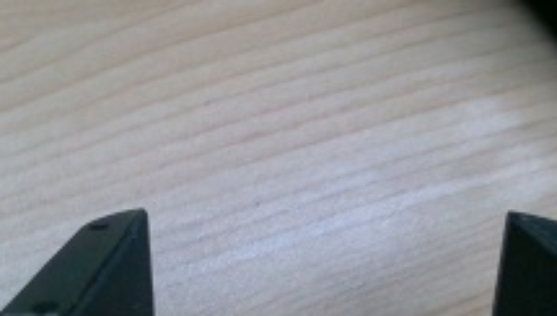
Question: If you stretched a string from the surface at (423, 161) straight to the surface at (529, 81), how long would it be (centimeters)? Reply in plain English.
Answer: approx 4.5 cm

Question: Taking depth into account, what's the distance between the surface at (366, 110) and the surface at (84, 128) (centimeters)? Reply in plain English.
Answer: About 7.3 cm, straight-line.

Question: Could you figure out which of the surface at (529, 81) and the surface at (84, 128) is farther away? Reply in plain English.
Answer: The surface at (529, 81) is further.

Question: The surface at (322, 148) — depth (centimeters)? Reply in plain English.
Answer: 14.4 cm.

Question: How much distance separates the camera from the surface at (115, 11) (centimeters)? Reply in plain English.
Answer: Estimated at 16.2 cm.

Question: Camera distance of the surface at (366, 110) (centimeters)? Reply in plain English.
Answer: Its depth is about 15.2 cm.

